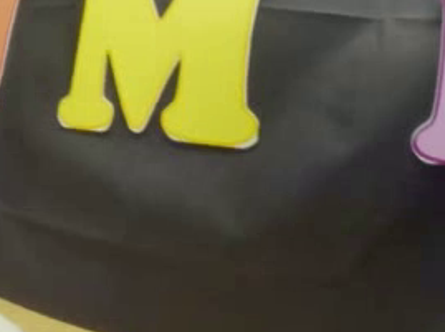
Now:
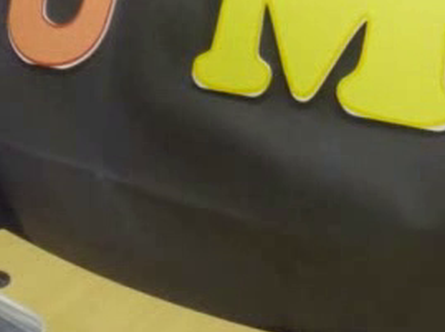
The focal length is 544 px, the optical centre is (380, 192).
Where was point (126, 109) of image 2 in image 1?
[13, 150]
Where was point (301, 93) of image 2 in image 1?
[136, 125]
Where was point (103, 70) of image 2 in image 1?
out of view
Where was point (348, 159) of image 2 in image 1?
[174, 179]
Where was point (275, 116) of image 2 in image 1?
[119, 146]
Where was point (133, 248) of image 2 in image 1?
[22, 277]
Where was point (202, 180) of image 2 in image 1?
[69, 209]
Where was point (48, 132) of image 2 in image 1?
out of view
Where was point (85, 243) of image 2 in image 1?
out of view
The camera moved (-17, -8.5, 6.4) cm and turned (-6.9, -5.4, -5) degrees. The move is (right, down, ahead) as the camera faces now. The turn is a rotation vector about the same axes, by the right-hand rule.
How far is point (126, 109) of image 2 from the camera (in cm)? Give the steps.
In image 1: (13, 150)
Lens distortion: too large to triangulate
Depth by eye ≈ 75.9 cm
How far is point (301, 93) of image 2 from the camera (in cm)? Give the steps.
In image 1: (136, 125)
Lens distortion: too large to triangulate
Depth by eye ≈ 68.7 cm
